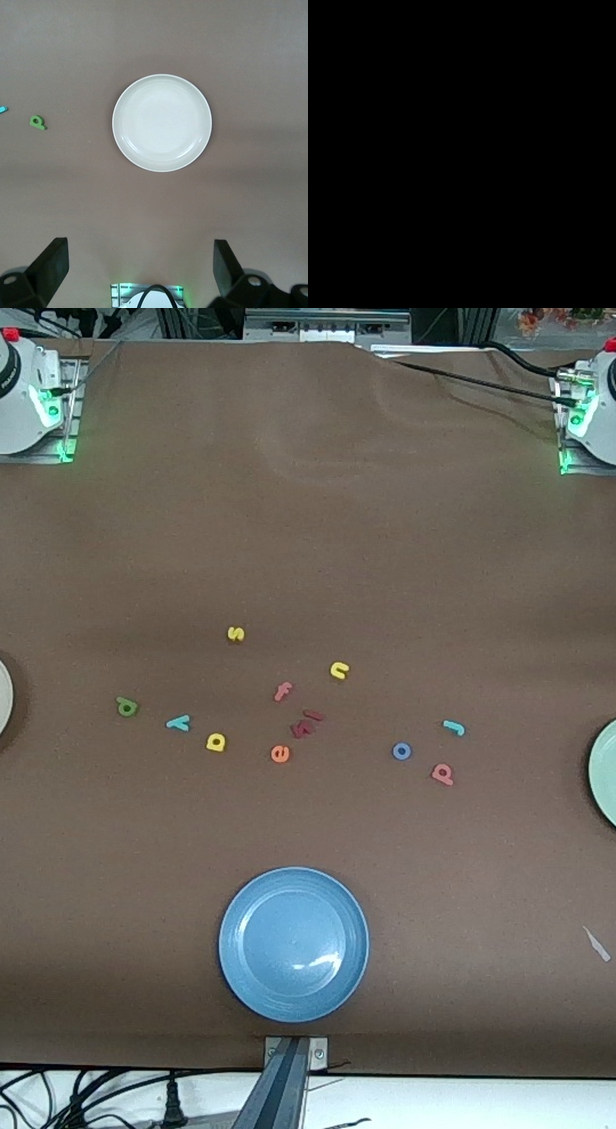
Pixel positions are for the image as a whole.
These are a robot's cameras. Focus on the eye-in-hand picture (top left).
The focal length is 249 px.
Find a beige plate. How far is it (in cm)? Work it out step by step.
Location: (161, 123)
Edges: (112, 123), (212, 123)
Span in pixels = 212 - 112 = 100 px
True span ~ 19.9 cm
Distance = focal length * true span / span in pixels = 249 * 19.9 / 100 = 49.6 cm
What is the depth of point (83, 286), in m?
0.670
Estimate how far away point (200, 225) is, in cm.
59.5
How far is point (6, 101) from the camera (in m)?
0.509
